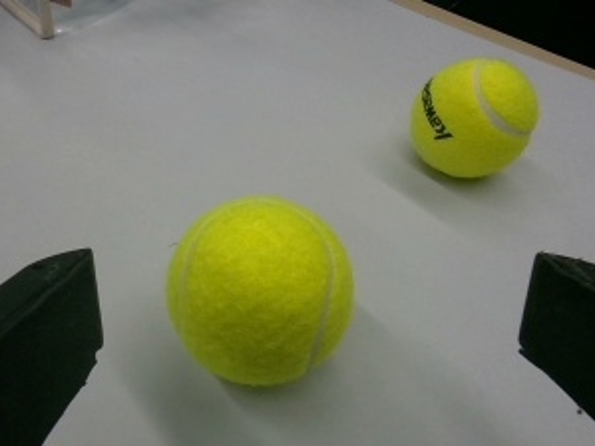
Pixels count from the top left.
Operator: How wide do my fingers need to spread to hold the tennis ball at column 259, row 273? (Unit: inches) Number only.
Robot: 2.4
